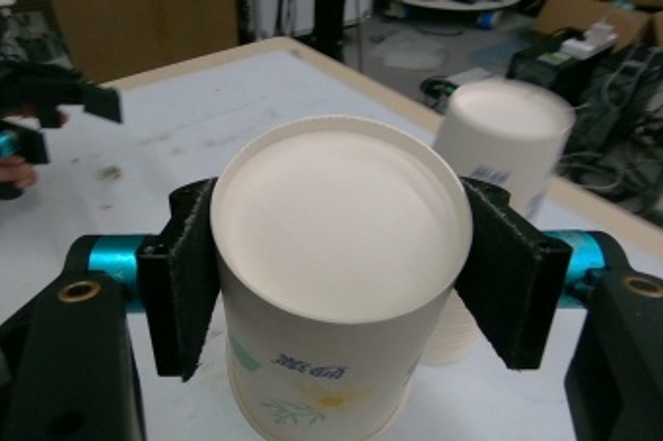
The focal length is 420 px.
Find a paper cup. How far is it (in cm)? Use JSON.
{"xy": [339, 214], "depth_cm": 9.3}
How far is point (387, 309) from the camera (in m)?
0.081
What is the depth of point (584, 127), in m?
1.520
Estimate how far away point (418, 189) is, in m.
0.097
